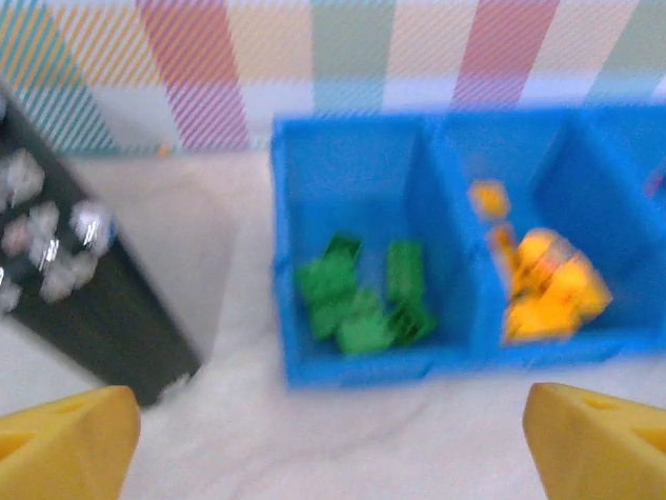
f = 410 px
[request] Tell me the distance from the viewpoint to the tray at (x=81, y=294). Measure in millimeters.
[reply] Roughly 202 millimeters.
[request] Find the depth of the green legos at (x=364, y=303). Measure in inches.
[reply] Its depth is about 14.9 inches.
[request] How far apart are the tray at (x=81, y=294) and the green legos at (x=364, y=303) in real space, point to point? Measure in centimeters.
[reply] 23.5 centimeters
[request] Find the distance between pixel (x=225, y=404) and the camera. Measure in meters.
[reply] Pixel (x=225, y=404) sits about 0.347 meters away.
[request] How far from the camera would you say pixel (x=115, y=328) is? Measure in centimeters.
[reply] Somewhere near 23.5 centimeters.
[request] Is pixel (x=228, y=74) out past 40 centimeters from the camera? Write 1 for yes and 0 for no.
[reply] 1
